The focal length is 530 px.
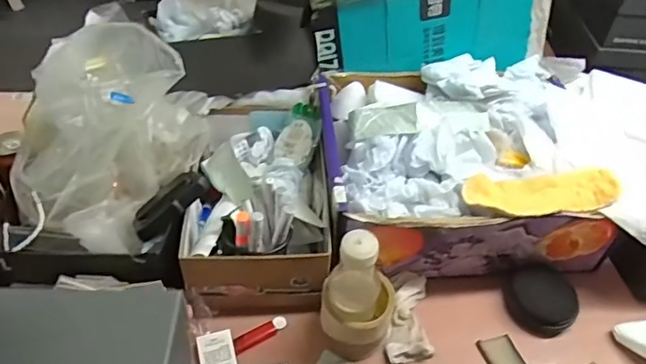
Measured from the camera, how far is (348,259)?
1.858 ft

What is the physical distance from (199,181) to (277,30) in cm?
27.0

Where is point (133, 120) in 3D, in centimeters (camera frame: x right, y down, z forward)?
(-24.0, -7.8, 67.5)

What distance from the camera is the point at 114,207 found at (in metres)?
0.677

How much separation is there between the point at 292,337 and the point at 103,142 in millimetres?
339

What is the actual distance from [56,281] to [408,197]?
43.5 cm

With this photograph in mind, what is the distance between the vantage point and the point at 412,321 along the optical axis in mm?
702

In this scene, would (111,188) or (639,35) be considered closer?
(111,188)

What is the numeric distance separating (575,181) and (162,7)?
616mm

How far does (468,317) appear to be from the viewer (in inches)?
29.84

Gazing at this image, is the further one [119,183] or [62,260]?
[119,183]

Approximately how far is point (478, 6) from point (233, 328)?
0.582 m

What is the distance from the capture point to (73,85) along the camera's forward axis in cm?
62.5

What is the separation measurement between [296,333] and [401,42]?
18.20 inches

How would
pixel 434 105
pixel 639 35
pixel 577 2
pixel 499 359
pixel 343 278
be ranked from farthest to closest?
pixel 577 2 → pixel 639 35 → pixel 434 105 → pixel 499 359 → pixel 343 278

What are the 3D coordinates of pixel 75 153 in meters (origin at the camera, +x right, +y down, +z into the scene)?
(-0.296, -0.034, 0.638)

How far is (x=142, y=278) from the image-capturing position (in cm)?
64.7

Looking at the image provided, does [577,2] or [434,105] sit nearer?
[434,105]

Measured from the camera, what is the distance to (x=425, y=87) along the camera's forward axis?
84.9 cm

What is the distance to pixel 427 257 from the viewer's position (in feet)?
2.335

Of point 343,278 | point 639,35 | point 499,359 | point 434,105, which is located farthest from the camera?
point 639,35

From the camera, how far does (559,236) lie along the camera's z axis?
2.281 feet

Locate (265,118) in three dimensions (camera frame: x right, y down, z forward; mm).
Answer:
(-91, -99, 836)
